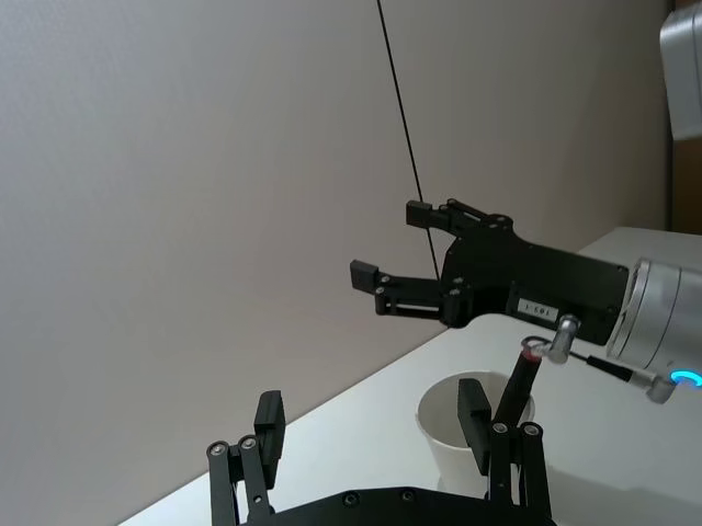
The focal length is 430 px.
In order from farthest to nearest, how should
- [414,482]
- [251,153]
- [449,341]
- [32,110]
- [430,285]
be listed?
[449,341] > [251,153] > [414,482] > [32,110] > [430,285]

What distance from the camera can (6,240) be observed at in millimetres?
368

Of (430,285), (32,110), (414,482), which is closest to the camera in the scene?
(430,285)

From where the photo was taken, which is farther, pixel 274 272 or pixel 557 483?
pixel 274 272

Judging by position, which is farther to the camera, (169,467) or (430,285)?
(169,467)

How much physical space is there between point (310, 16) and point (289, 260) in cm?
26.9

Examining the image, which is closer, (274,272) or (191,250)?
(191,250)

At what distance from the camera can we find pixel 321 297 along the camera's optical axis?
53.7 cm

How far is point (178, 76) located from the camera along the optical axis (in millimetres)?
414

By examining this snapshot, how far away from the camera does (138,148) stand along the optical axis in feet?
1.338

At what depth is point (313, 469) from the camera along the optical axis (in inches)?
18.21

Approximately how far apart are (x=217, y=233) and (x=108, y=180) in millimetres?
114

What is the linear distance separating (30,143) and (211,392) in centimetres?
30.2

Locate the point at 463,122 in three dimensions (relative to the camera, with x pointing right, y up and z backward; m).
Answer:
(0.152, 0.186, -0.595)

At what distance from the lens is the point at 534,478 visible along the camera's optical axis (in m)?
0.140

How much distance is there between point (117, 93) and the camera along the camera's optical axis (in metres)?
0.391

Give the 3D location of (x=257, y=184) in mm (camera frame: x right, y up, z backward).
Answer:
(-104, 79, -472)

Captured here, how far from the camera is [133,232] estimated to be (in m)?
0.418

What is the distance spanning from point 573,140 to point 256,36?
1.750ft

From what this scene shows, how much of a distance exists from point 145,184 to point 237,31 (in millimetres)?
180

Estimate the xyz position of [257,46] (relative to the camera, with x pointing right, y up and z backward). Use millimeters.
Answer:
(-99, 218, -445)

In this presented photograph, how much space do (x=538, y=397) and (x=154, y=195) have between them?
461 millimetres

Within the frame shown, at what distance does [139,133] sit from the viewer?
406 mm
